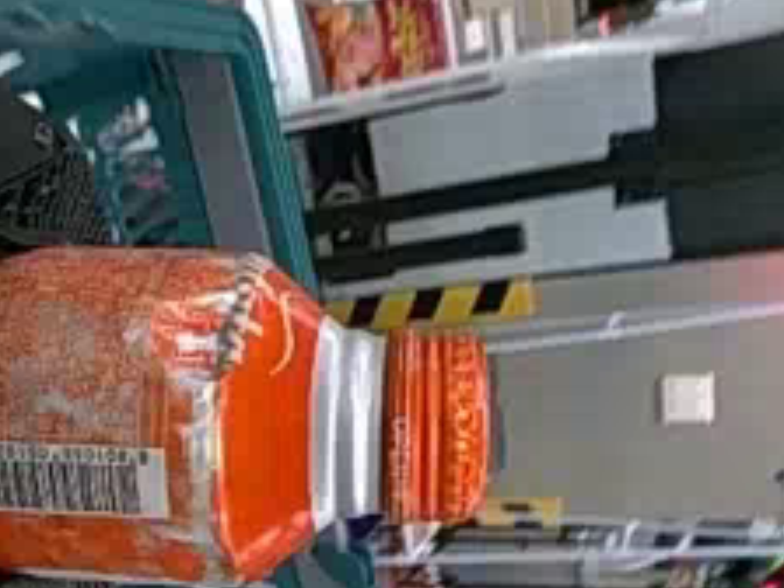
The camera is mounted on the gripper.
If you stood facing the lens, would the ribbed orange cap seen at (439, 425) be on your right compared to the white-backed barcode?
No
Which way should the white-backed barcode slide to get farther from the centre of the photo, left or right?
Left
